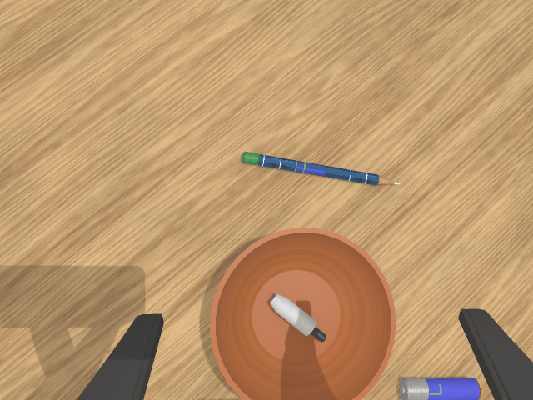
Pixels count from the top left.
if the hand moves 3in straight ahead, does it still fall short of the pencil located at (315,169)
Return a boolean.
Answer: True
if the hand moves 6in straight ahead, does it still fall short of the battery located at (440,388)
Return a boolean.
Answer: False
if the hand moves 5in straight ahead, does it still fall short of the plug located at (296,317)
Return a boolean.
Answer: False
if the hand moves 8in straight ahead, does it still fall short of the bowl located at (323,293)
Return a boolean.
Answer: False
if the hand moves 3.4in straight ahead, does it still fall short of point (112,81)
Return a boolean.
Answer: True
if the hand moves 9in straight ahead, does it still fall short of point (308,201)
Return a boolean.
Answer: False
